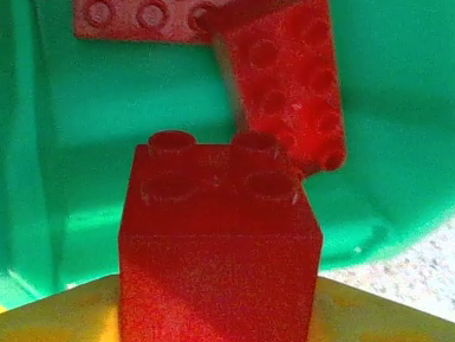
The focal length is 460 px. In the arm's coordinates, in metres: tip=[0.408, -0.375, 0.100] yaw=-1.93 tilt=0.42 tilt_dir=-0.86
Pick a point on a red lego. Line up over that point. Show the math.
Red lego: pixel (220, 236)
Going straight down, the gripper lands at: (214, 301)
Offset right in the picture ≈ -0.003 m
Offset up in the picture ≈ 0.020 m
Picture right, in the arm's axes = (cos(yaw), sin(yaw)) = (cos(-1.93), sin(-1.93)) = (-0.352, -0.936)
Picture up, in the arm's axes = (-sin(yaw), cos(yaw)) = (0.936, -0.352)
Move = offset right · picture right + offset up · picture up = -0.003 · (-0.352, -0.936) + 0.020 · (0.936, -0.352) = (0.020, -0.004) m
Goal = tip + move = (0.408, -0.375) + (0.020, -0.004) = (0.428, -0.379) m
Length of the move = √(0.020² + (-0.004)²) = 0.02040 m
Lined up before the move (within 0.02 m)? 0.02040 ≥ 0.02, so no
